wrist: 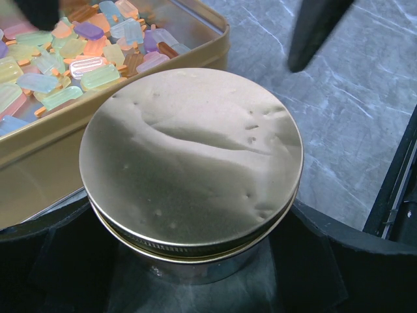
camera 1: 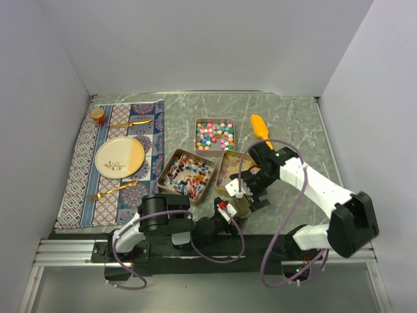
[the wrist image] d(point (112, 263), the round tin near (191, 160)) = 7.2 centimetres
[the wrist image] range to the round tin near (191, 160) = 8.7 centimetres
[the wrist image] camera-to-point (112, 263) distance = 12.1 centimetres
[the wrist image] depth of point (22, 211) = 13.6 centimetres
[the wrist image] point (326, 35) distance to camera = 7.5 centimetres
